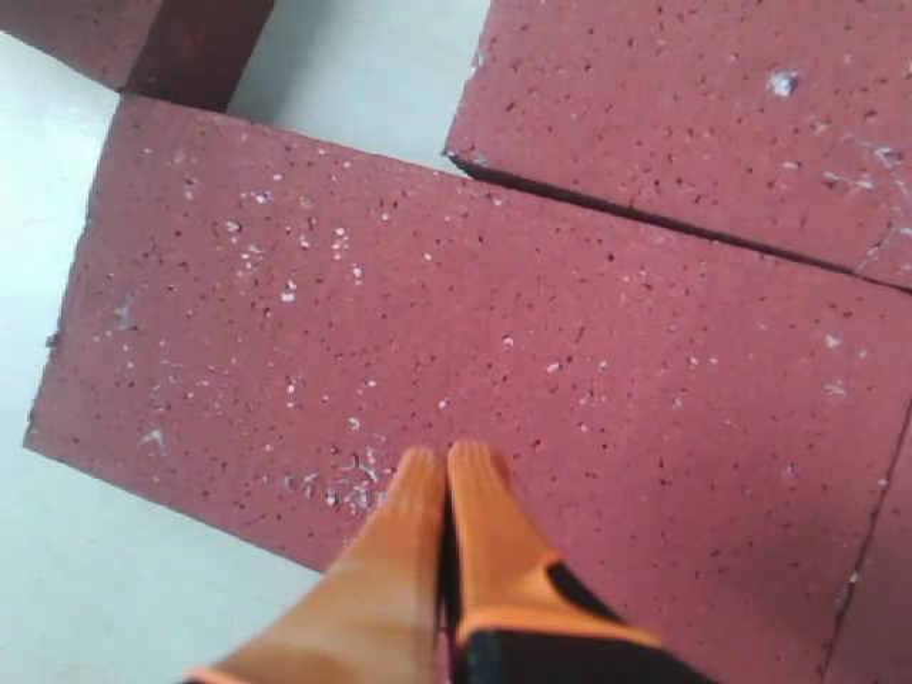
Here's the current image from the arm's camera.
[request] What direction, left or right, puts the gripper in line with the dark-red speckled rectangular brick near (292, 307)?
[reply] left
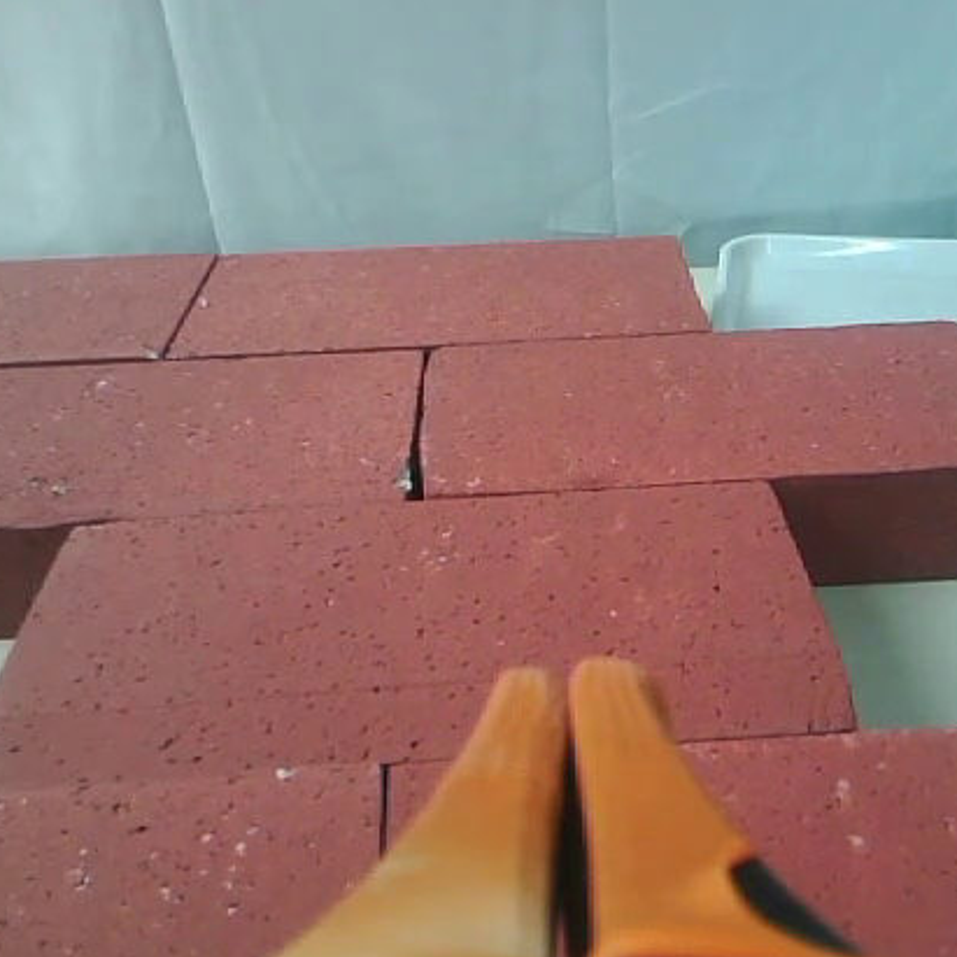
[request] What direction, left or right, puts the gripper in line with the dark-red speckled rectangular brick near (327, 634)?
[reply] left
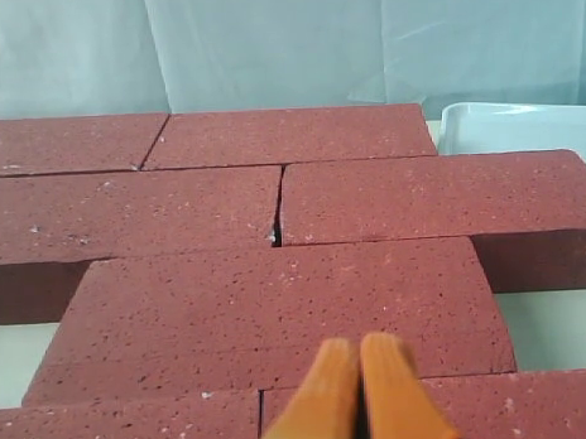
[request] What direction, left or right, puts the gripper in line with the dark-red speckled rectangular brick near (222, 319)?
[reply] left
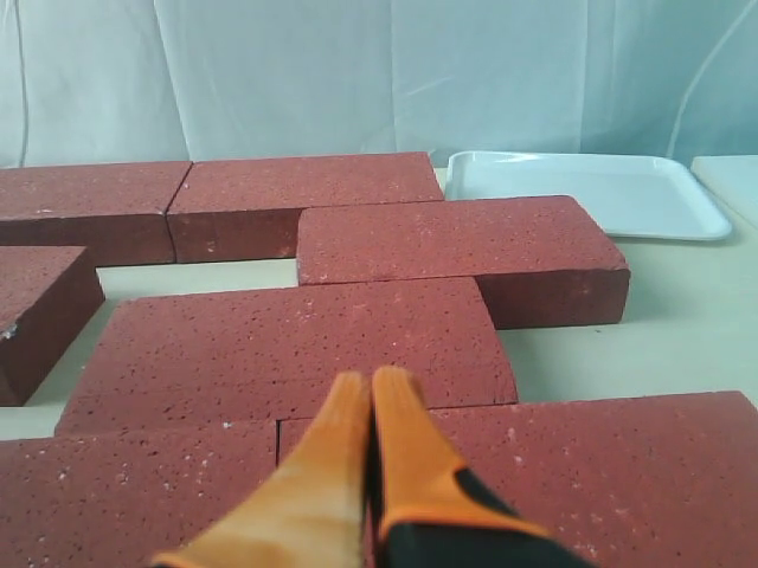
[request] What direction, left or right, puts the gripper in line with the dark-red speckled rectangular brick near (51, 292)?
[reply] left
